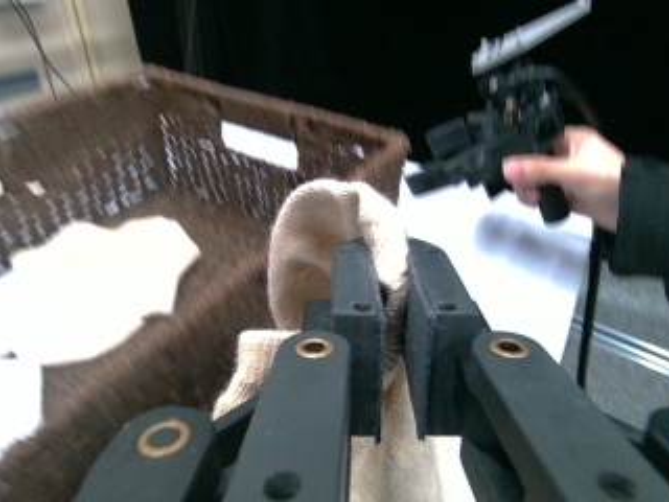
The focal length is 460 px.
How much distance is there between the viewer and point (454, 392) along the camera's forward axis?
81 mm

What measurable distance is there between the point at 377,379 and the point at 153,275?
0.299 m

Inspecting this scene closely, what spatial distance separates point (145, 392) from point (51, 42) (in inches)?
64.42

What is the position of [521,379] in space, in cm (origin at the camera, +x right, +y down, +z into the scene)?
(2.6, 1.8, 6.3)

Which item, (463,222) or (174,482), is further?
(463,222)

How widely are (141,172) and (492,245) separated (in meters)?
0.342

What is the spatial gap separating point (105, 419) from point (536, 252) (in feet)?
1.247

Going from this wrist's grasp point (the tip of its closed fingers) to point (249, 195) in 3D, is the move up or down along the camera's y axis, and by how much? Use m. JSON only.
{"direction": "up", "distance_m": 0.058}

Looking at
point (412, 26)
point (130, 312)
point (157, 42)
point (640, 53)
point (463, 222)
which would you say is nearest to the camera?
point (130, 312)

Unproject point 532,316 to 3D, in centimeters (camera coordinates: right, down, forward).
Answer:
(15.5, 5.2, 35.4)

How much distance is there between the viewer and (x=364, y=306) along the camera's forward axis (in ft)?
0.267

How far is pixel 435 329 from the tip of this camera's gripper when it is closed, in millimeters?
36

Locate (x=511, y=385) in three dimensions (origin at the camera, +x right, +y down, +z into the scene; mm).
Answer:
(24, 19, 62)

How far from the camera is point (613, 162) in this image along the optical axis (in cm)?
35.1

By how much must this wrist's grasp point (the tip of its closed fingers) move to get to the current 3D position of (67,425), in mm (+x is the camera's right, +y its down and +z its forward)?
(-96, 49, 32)

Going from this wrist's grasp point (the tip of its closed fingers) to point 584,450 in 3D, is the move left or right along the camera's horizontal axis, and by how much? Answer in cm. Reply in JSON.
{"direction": "right", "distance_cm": 1.8}

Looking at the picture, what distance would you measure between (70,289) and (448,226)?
12.96 inches

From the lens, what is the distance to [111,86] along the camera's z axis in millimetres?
387

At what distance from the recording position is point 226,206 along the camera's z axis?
1.447 ft

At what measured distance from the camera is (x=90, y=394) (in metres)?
0.150

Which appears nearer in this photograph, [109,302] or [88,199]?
[109,302]

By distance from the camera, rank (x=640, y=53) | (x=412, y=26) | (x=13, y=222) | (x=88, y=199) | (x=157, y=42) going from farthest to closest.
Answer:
(x=157, y=42)
(x=412, y=26)
(x=640, y=53)
(x=88, y=199)
(x=13, y=222)

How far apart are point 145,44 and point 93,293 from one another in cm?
144.5

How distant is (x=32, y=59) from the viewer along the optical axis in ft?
4.547

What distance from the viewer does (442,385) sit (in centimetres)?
8.1

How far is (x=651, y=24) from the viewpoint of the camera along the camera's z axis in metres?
0.882

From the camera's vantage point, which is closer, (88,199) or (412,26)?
(88,199)
